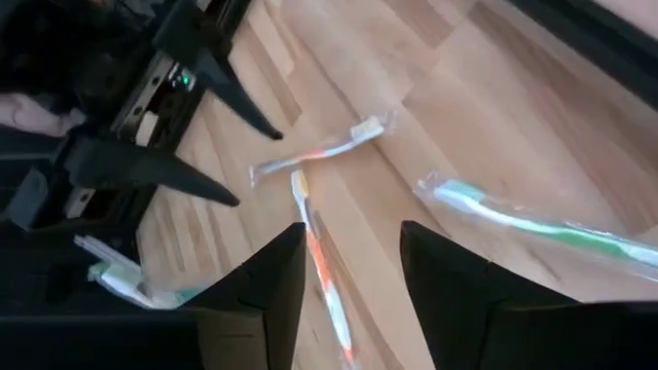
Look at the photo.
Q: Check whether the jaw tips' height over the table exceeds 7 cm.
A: yes
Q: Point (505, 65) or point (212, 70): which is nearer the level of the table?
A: point (505, 65)
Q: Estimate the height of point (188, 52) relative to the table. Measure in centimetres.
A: about 17 cm
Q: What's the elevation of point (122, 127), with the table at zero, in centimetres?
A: about 18 cm
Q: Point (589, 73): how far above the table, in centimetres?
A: about 0 cm
